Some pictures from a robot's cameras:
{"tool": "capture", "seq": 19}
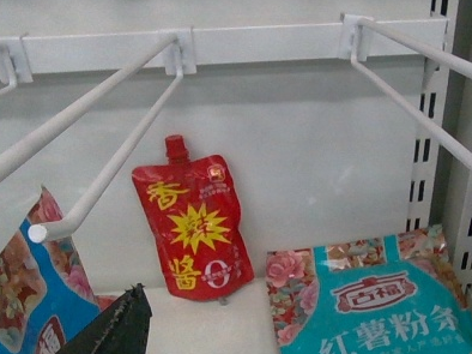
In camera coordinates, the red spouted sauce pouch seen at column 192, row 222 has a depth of 483 millimetres.
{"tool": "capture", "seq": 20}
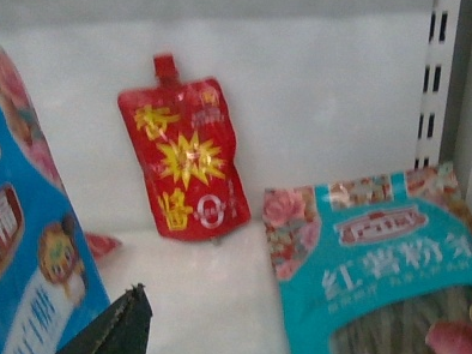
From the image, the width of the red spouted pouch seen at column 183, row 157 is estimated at 92 millimetres.
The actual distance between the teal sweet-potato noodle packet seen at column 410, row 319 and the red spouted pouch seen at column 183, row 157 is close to 252 millimetres.
